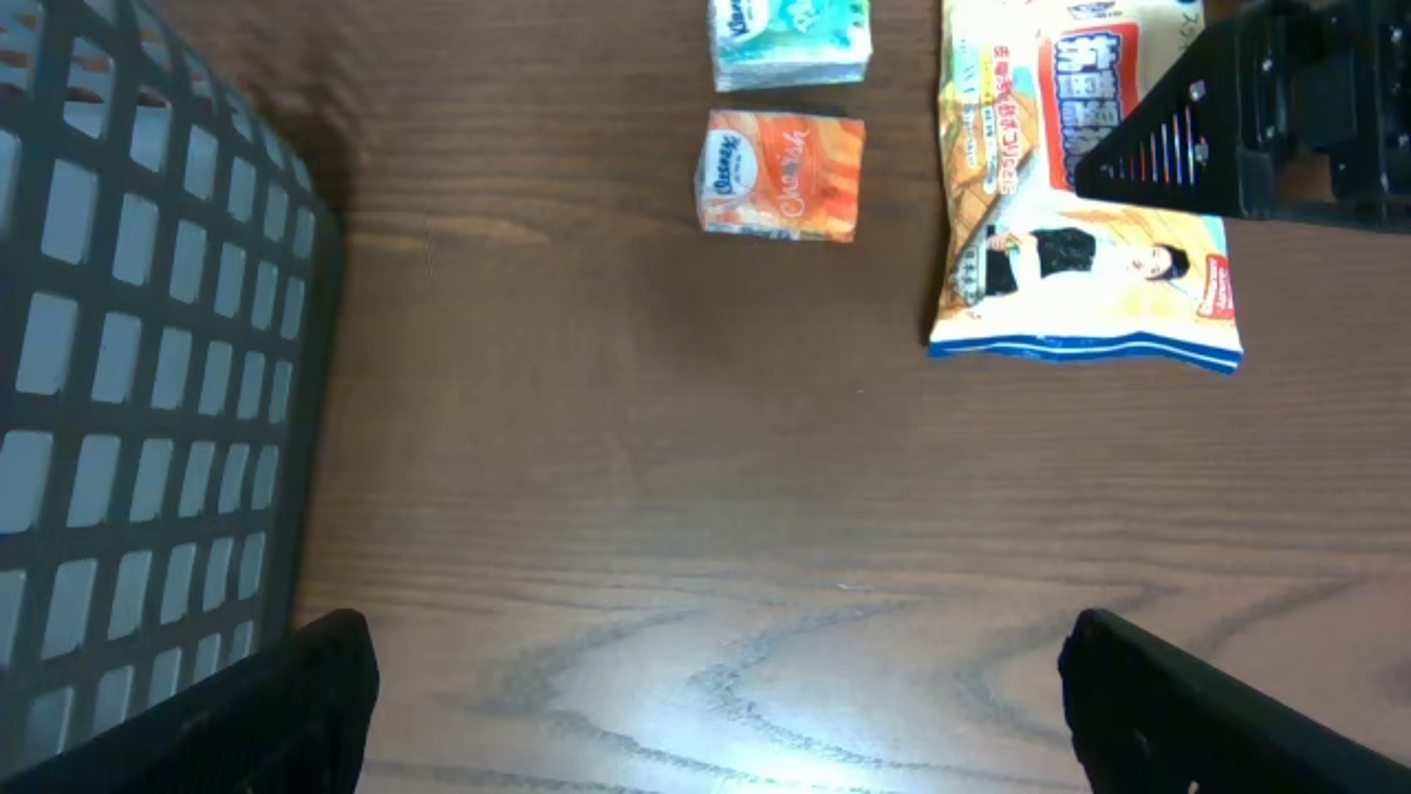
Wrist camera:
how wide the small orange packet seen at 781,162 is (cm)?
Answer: 7.2 centimetres wide.
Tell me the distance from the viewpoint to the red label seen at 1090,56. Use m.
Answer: It's roughly 0.323 metres from the lens.
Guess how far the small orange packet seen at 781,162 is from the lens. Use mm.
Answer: Estimated at 328 millimetres.
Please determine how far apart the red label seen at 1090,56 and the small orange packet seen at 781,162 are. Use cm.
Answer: Approximately 14.9 centimetres.
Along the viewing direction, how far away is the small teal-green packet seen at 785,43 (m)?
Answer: Its depth is about 0.333 metres.
